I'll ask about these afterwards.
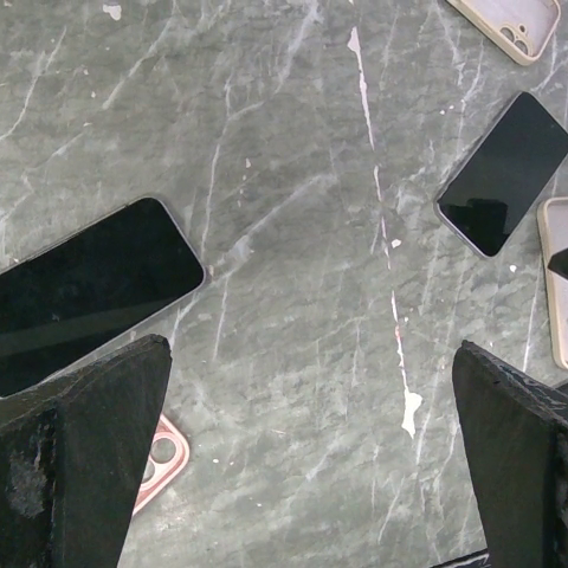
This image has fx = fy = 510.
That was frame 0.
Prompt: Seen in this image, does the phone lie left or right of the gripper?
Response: Left.

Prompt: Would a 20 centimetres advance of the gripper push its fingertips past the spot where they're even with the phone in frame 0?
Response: Yes.

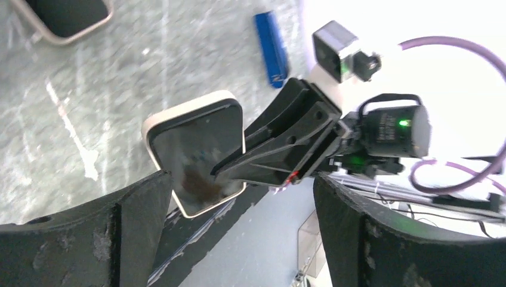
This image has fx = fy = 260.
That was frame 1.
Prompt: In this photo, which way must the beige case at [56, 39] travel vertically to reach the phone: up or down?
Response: Down.

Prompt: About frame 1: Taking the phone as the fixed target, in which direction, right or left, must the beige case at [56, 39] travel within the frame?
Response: Right.

